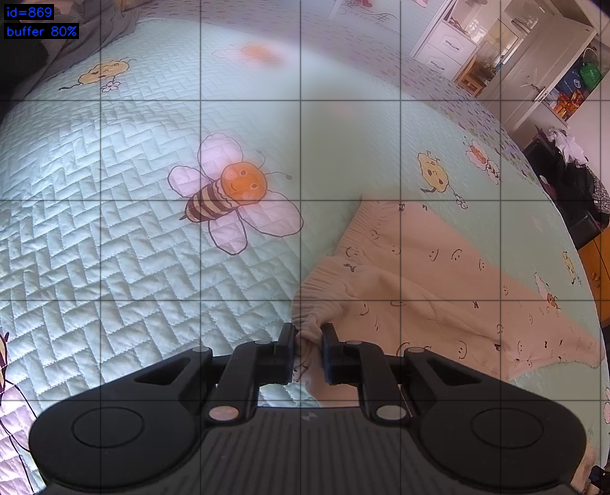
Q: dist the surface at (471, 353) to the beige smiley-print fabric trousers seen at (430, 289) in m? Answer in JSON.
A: {"result_m": 0.082}
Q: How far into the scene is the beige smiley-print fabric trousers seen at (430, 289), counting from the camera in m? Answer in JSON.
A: {"result_m": 0.268}
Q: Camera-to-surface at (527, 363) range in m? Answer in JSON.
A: {"result_m": 0.291}
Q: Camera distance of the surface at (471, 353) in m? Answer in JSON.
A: {"result_m": 0.251}
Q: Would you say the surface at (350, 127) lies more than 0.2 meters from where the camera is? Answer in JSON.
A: {"result": true}
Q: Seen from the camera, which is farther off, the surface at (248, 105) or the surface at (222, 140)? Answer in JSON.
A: {"result": "surface at (248, 105)"}
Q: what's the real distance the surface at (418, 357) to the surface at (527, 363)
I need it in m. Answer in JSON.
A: {"result_m": 0.351}
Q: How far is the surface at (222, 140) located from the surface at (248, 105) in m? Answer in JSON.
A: {"result_m": 0.101}
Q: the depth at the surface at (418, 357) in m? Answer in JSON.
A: {"result_m": 0.088}
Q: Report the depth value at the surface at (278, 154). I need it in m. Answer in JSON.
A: {"result_m": 0.309}
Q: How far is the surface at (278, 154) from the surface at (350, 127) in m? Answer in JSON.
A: {"result_m": 0.169}
